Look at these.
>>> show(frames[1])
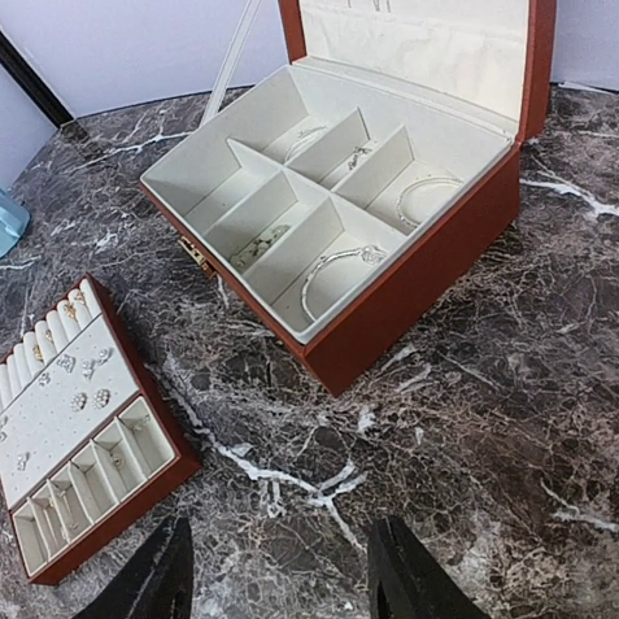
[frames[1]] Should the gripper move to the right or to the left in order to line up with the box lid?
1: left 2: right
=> 2
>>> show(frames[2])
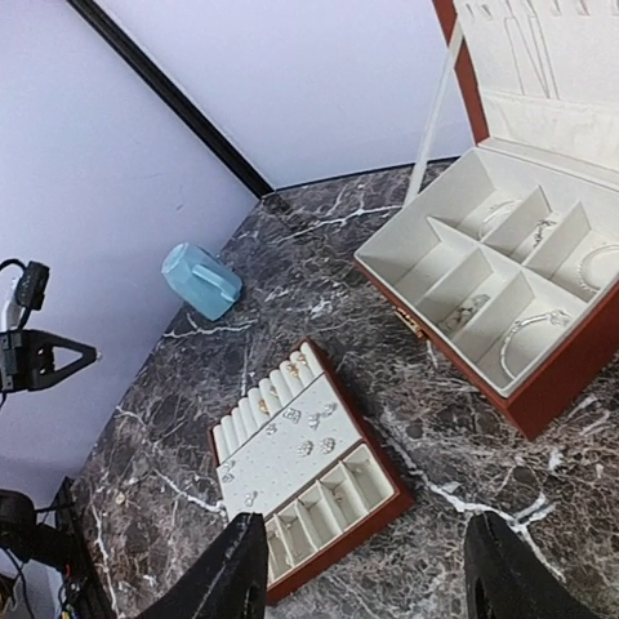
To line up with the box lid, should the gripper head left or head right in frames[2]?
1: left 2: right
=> 2
